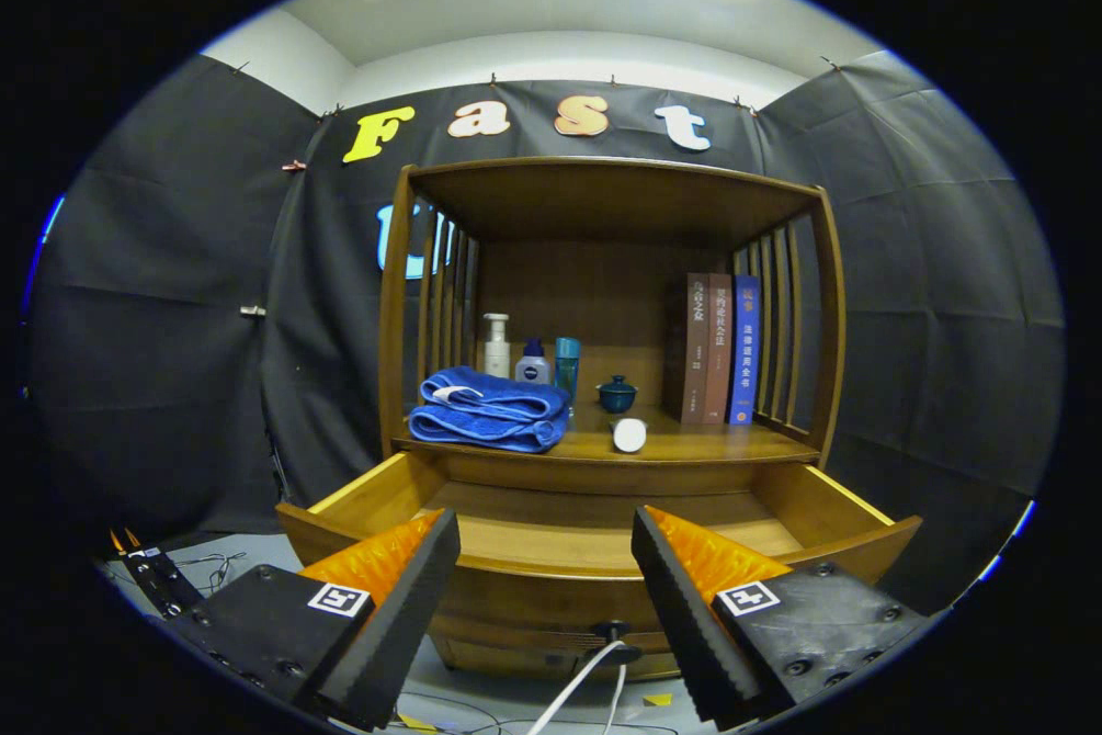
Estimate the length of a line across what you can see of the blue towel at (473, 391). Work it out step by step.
True size ≈ 17.2 cm
Edges: (424, 380), (562, 411)
Size in the image = sqrt((562 - 424)^2 + (411 - 380)^2) = 141 px
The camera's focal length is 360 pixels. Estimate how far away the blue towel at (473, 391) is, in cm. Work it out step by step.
Distance = focal length * true size / size in the image = 360 * 17.2 / 141 = 43.9 cm
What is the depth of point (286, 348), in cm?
103.5
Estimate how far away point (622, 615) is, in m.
0.189
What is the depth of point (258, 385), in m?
0.978
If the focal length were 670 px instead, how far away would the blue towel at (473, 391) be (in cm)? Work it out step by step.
Distance = focal length * true size / size in the image = 670 * 17.2 / 141 = 81.7 cm
